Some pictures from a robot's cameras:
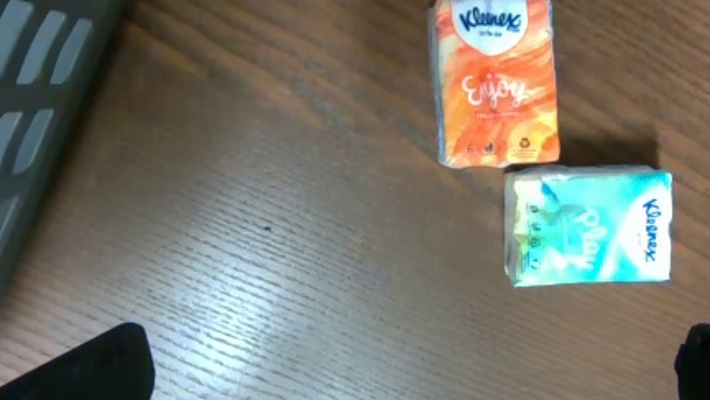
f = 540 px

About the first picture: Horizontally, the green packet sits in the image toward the right.
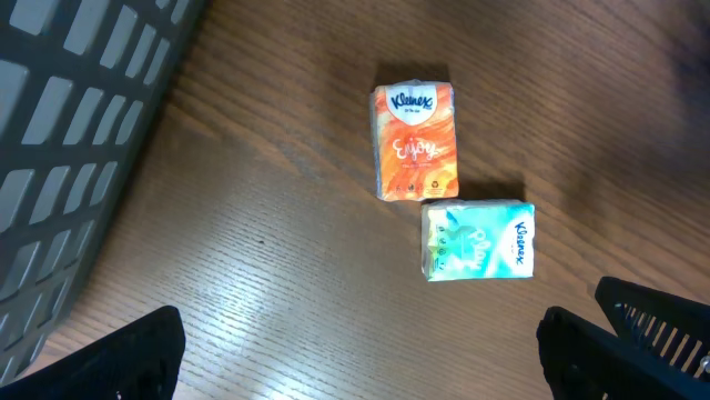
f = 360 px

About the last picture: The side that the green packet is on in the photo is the right.
